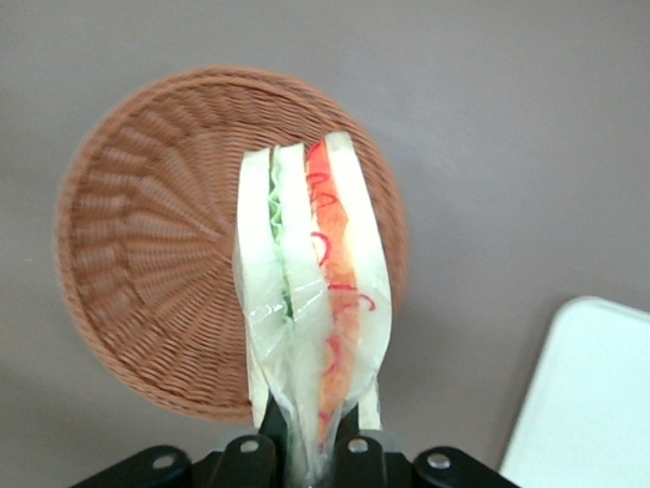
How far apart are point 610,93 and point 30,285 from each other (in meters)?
0.57

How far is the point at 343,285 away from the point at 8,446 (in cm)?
50.1

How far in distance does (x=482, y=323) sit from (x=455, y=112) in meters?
0.19

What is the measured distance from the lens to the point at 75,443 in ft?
1.59

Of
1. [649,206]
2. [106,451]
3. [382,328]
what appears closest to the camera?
[382,328]

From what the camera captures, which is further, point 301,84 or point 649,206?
point 649,206

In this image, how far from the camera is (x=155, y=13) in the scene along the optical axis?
1.469ft

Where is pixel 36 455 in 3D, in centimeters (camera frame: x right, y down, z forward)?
(-28.4, 20.9, 48.9)

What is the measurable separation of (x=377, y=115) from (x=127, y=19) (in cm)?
24.3

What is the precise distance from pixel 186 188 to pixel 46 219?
0.471ft

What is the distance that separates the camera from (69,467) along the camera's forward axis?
48.7 cm

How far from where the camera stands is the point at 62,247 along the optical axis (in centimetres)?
41.7

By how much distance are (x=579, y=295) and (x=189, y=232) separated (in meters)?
0.36

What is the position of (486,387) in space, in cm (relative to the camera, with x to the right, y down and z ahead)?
(15.1, 13.5, 44.2)

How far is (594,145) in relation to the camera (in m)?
0.42

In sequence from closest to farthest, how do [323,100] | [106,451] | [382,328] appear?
1. [382,328]
2. [323,100]
3. [106,451]

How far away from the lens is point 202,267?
1.465 ft

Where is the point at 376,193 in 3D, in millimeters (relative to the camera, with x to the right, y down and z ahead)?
(42, -40, 384)

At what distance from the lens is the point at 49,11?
457 mm

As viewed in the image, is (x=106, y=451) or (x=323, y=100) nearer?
(x=323, y=100)

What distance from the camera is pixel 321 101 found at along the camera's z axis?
1.249 feet

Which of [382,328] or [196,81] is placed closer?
[382,328]

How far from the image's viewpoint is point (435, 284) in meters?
0.44
